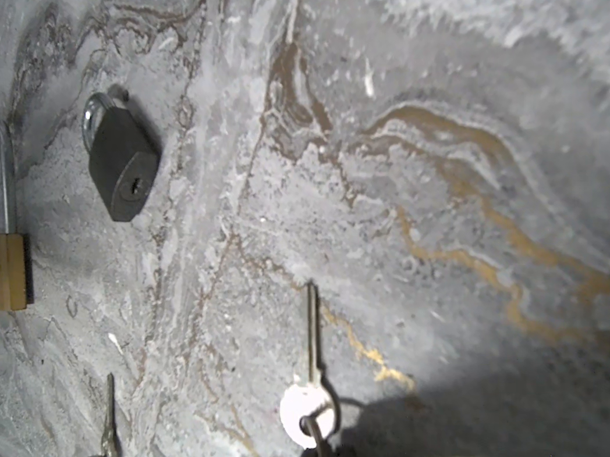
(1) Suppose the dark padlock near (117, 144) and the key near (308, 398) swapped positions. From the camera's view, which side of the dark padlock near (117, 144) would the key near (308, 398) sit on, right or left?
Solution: left
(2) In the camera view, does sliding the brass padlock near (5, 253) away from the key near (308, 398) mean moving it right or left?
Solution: left
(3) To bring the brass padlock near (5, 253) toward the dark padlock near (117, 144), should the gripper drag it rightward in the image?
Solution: yes
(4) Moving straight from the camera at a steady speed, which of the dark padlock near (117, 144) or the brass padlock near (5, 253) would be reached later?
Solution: the brass padlock
